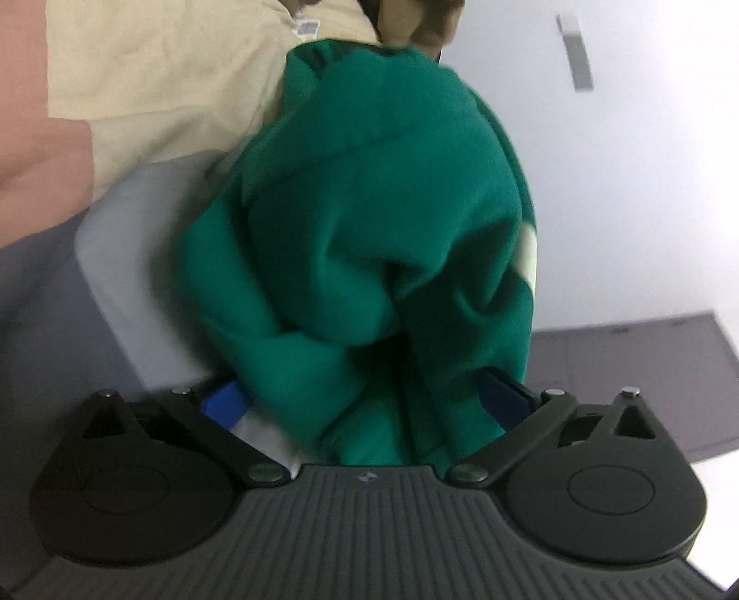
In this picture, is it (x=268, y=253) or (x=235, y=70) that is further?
(x=235, y=70)

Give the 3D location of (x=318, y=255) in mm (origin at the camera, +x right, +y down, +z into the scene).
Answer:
(-16, -11, 103)

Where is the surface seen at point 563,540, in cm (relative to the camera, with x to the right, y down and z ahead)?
(3.1, 4.0, 3.8)

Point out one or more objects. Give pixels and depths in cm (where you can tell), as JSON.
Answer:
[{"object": "patchwork bed cover", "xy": [161, 83], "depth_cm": 10.7}, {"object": "bunched green garment", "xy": [369, 207]}, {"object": "brown garment", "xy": [415, 23], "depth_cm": 35.0}, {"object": "dark door", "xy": [647, 369], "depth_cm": 126.0}]

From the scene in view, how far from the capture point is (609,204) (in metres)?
1.308

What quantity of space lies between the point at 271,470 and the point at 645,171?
70.86 inches

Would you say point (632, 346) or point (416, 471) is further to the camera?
point (632, 346)

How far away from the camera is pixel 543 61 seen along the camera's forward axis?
1.082 metres

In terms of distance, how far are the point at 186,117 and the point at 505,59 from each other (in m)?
1.512

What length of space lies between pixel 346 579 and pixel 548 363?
5.988 ft

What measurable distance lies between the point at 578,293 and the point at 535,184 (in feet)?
2.104

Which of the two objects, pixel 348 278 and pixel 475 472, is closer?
pixel 475 472

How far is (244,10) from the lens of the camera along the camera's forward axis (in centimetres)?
14.6

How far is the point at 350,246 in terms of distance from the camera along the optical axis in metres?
0.106

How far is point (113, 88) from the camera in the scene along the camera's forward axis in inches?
3.37

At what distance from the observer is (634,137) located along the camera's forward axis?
109.5 centimetres

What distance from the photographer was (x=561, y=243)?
149.5 centimetres

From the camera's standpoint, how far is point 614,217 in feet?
4.351
